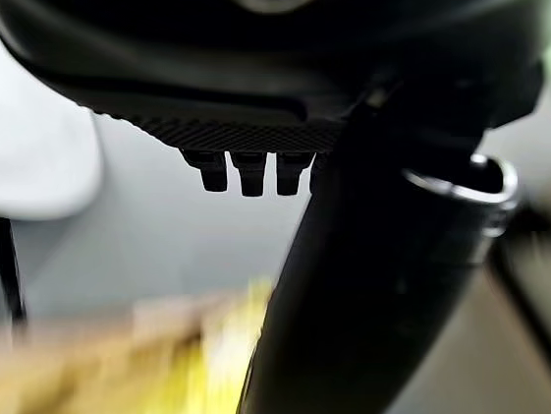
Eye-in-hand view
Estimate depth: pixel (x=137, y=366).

The camera is 16.7 cm from pixel (x=137, y=366).

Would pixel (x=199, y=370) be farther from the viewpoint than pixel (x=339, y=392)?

yes

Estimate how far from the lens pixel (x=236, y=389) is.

Approximately 20.4 cm.

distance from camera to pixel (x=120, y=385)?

15.3 cm, roughly.

